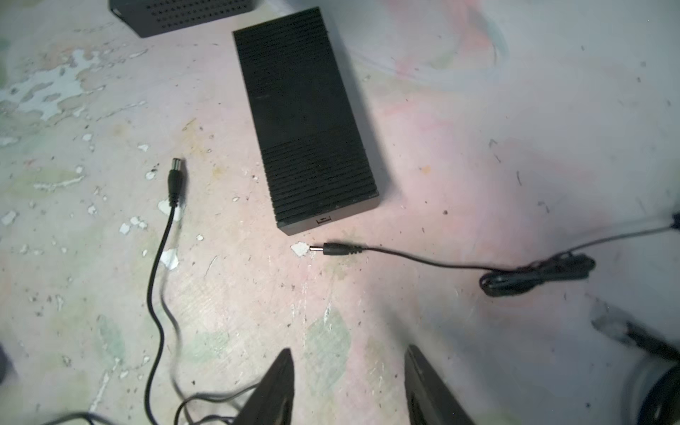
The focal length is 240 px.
depth from camera for the small barrel plug @ x=336, y=250
No need to be exact.
16 centimetres
Report the depth value at the ribbed switch @ x=305, y=121. No need to be exact.
16 centimetres
Could you figure out which of pixel x=110, y=250 and pixel x=96, y=50 is farther away?
pixel x=96, y=50
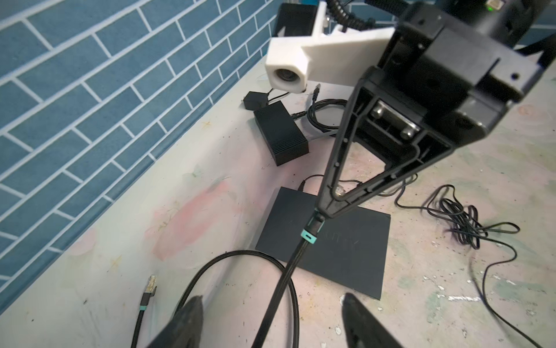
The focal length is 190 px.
depth from camera for pixel x=473, y=50
No need to be exact.
8 centimetres
Report the depth value at the Ethernet plug @ x=313, y=229. No need to be exact.
13 centimetres
Could you figure out which of pixel x=221, y=153 and the network switch @ x=346, y=264 is farther away?
pixel x=221, y=153
